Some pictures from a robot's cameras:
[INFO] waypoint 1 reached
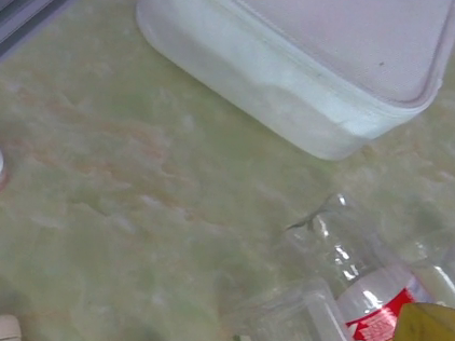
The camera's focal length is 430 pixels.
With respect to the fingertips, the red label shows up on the right side of the frame.
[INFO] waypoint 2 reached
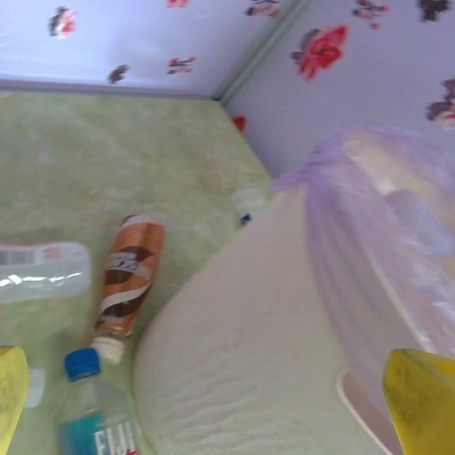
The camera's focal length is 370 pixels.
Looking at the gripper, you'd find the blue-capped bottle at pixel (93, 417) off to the left in this shot.
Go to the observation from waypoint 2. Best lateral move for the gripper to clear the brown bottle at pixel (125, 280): right.
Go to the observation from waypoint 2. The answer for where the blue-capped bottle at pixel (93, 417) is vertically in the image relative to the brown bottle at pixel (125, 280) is down.
